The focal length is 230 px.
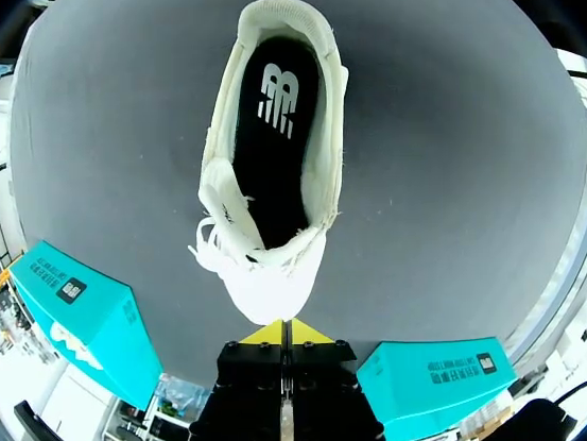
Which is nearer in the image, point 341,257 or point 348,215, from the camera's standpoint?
point 348,215

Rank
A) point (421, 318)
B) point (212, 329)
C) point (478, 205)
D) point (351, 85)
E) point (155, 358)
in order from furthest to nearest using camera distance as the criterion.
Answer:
point (155, 358) > point (212, 329) > point (421, 318) > point (478, 205) > point (351, 85)

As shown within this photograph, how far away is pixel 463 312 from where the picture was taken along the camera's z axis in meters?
0.283

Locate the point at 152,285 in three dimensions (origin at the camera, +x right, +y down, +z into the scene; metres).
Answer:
(-0.219, 0.098, 0.288)

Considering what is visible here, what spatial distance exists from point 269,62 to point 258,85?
0.068ft

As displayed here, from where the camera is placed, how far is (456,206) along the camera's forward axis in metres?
0.217

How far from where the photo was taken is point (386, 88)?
0.581ft

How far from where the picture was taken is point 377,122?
0.192 m

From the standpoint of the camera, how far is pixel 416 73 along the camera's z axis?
6.54 inches

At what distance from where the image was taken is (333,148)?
0.119 m

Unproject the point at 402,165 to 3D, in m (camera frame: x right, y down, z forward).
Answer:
(0.111, -0.057, 0.205)

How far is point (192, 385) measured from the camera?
1606mm

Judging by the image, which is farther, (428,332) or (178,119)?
(428,332)

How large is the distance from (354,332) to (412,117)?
29.5 centimetres

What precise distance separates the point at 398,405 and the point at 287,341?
27.0 cm

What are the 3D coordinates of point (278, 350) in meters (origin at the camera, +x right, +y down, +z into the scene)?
(-0.005, 0.046, 0.070)

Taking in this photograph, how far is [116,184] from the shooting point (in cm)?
22.7

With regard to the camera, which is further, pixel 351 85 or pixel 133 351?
pixel 133 351

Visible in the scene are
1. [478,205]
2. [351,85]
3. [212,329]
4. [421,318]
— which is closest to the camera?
[351,85]

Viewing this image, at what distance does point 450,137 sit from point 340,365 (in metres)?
0.243

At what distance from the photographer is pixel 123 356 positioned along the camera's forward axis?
0.254m

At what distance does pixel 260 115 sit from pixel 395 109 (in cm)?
13.0

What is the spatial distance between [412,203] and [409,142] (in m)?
0.066
